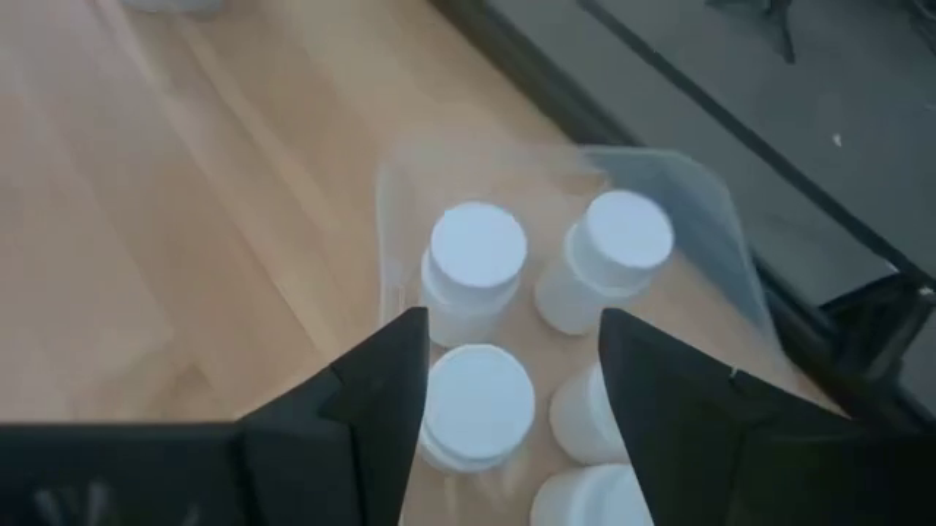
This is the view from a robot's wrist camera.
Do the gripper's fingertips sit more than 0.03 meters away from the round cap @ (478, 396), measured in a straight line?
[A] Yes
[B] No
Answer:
[A] Yes
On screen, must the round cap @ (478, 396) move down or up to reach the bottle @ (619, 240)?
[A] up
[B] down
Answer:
[A] up
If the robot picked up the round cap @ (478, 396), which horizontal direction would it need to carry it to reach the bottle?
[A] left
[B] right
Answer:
[B] right
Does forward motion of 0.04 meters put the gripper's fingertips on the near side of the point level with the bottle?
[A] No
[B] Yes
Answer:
[B] Yes
